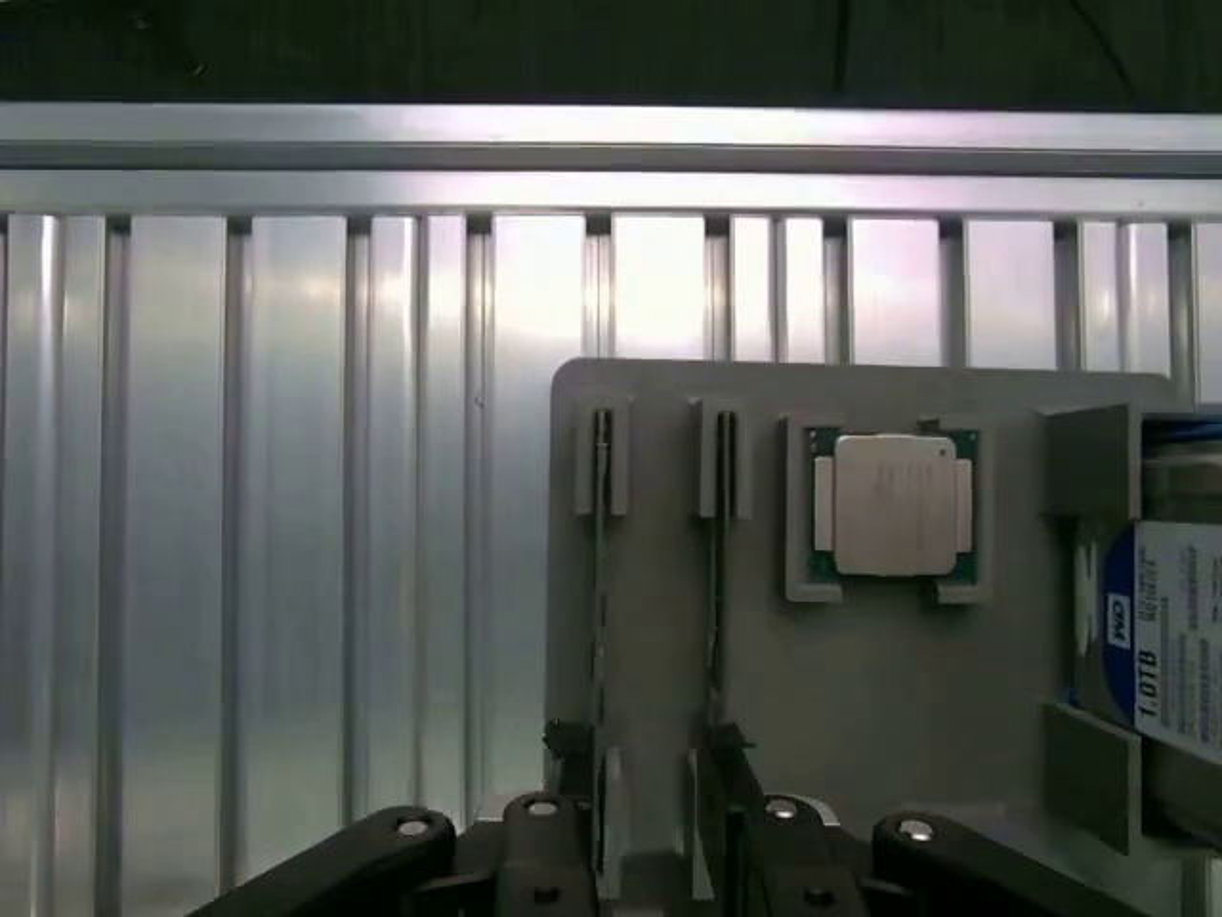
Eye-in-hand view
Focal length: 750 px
Once the image is turned upside down by a half-turn rotation, is the hard drive at pixel [1154, 652] on the right or left of the square silver processor chip at pixel [890, 501]?
Answer: Left.
Of the hard drive at pixel [1154, 652] or the square silver processor chip at pixel [890, 501], which one would someone be wrong to call the one on the right in this photo?
Answer: The square silver processor chip.
To look directly at the grey holder at pixel [860, 705], should a person facing the camera head-on turn right or left?
Answer: Left.
